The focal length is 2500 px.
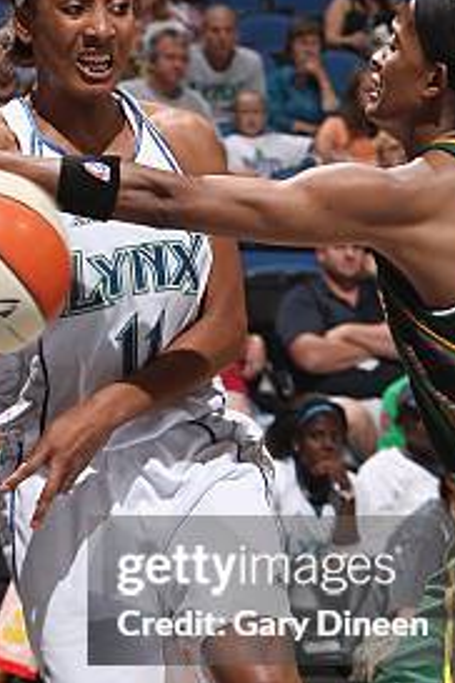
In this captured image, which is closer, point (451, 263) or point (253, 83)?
point (451, 263)

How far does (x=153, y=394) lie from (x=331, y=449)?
4.74 meters

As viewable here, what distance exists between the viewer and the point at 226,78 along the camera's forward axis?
1236 centimetres

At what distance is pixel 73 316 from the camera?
4.48 m

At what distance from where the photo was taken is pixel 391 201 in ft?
12.1

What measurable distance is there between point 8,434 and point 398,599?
420cm

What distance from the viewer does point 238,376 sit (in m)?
9.46

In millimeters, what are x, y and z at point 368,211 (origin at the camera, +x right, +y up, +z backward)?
(207, 191, -3675)

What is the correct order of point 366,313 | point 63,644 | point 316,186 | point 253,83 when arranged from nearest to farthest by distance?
point 316,186, point 63,644, point 366,313, point 253,83

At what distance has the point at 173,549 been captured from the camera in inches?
174

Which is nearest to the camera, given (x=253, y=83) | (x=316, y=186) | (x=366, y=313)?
(x=316, y=186)

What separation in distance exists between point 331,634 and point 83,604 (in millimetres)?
4626

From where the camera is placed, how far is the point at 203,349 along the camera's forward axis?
14.8 ft

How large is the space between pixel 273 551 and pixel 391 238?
0.99 meters

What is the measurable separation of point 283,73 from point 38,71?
8153 mm

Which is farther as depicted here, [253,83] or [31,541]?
[253,83]

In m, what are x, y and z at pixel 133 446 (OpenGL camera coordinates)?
(-0.17, -0.19, -4.51)

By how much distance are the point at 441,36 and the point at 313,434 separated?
5.28 m

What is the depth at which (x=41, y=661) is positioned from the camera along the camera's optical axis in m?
4.45

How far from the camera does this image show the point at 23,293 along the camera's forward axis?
12.2 feet

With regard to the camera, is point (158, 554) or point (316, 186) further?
point (158, 554)

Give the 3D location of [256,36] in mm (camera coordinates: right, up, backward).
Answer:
(157, 1669, -13685)

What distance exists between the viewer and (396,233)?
3711 millimetres
